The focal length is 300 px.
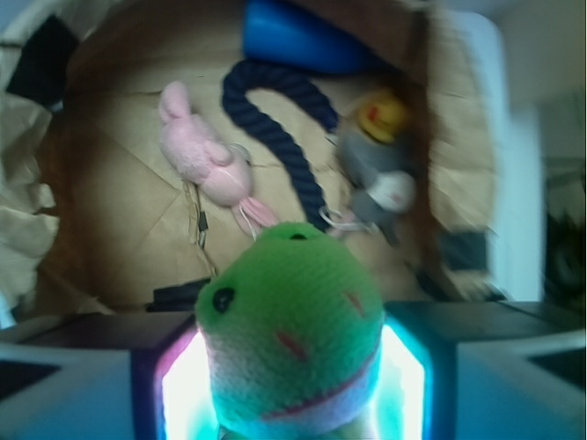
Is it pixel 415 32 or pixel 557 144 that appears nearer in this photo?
pixel 415 32

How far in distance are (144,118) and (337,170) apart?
14.1cm

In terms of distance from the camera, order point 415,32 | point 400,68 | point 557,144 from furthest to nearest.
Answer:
point 557,144 > point 400,68 > point 415,32

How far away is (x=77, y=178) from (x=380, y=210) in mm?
208

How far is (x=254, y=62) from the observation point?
199mm

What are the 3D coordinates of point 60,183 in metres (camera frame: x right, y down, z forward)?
(-0.151, -0.028, 0.201)

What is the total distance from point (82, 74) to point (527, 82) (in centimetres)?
31.3

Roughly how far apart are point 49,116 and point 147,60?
91 millimetres

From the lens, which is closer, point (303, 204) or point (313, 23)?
point (313, 23)

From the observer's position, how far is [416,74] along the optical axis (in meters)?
0.155

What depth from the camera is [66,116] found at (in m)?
0.200

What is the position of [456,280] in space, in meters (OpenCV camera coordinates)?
(0.075, 0.024, 0.125)

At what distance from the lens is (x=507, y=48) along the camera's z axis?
209mm

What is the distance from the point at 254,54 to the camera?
19.0cm

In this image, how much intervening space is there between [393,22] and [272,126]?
0.304 ft

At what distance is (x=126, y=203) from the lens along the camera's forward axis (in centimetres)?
21.0

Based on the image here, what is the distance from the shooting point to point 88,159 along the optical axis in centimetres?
20.5

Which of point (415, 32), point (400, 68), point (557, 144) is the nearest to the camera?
point (415, 32)

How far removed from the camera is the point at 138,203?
0.211 m

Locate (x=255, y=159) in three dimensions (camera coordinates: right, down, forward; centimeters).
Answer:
(-1.7, -4.6, 21.7)

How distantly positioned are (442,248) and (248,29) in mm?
163

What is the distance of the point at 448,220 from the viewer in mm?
133
